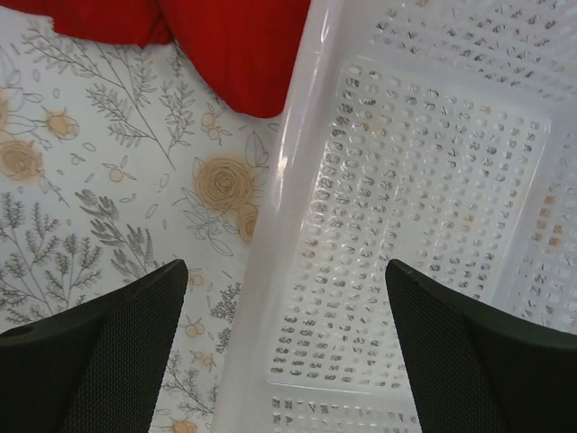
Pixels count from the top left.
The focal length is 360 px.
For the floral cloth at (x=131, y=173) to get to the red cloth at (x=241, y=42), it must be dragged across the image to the right.
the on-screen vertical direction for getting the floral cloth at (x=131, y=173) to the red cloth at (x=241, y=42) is up
